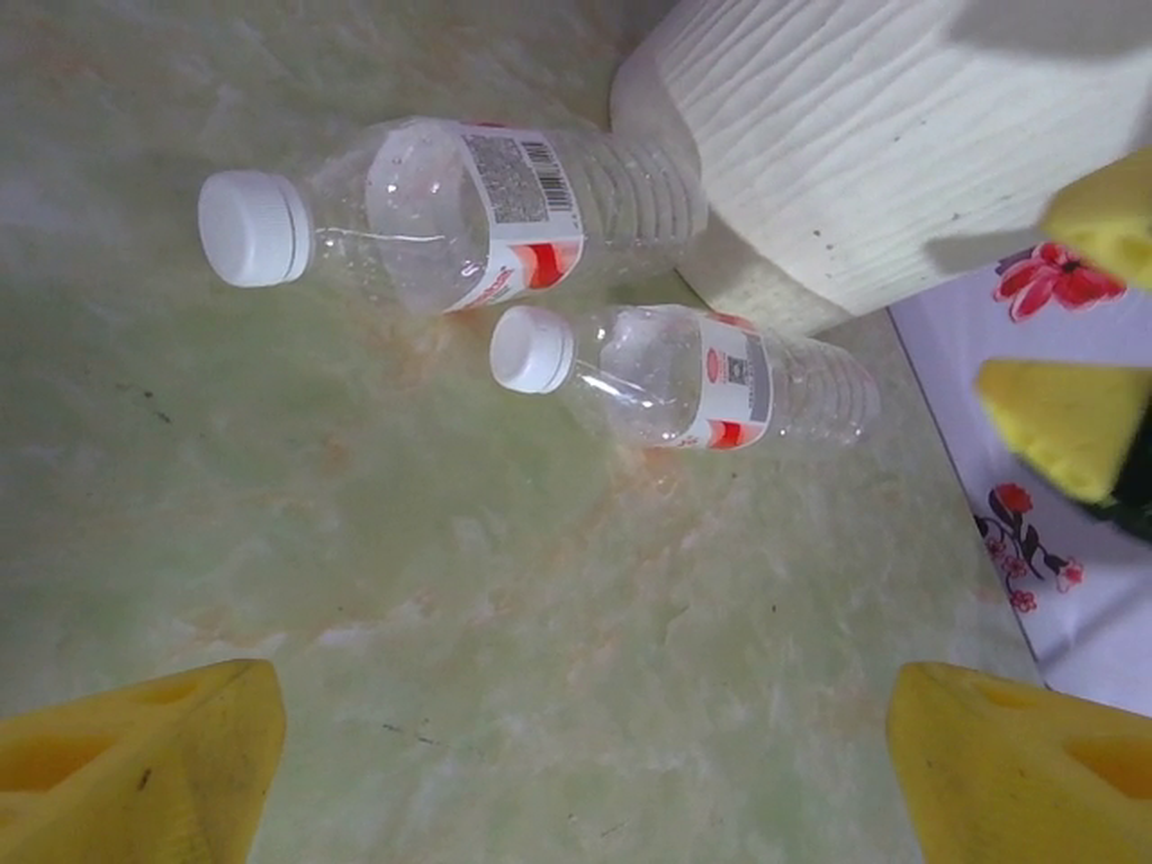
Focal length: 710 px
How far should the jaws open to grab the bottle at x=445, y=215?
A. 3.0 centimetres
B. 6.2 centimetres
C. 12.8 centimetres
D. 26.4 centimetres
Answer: B
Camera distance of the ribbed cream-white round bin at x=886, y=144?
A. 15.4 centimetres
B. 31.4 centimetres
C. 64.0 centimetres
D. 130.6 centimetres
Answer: B
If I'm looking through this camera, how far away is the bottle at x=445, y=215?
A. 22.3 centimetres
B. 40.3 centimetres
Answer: A
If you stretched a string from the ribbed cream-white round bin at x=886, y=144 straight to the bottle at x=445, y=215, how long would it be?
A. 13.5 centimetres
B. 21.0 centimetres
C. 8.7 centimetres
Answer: B
